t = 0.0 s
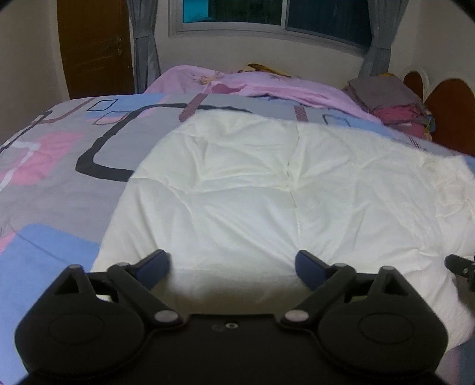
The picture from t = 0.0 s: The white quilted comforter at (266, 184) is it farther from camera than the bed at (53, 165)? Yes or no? No.
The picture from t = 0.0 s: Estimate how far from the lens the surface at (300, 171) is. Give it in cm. About 20.9 centimetres.
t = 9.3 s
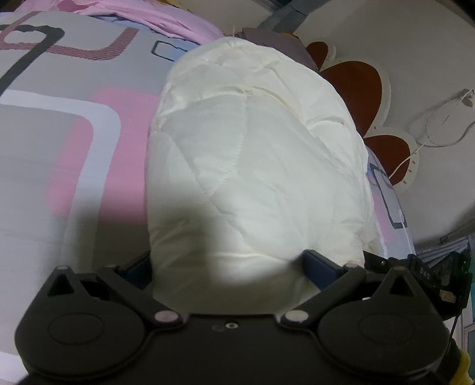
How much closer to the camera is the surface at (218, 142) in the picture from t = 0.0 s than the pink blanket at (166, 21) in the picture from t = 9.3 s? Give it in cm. 15.0 centimetres.
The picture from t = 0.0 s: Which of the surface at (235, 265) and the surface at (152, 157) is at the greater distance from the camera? The surface at (152, 157).
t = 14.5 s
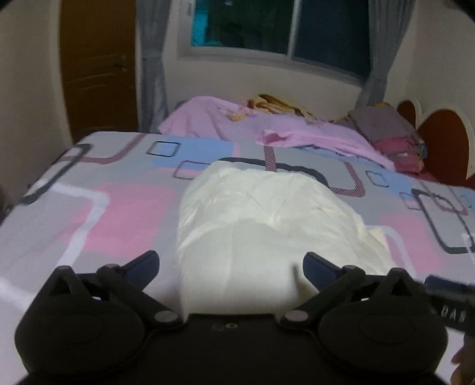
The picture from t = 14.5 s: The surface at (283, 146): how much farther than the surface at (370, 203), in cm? About 20.1 centimetres.
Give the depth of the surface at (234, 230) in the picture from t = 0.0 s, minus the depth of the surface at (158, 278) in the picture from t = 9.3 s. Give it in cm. 5.2 centimetres.
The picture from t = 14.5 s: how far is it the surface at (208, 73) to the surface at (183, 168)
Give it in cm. About 141.5 centimetres.
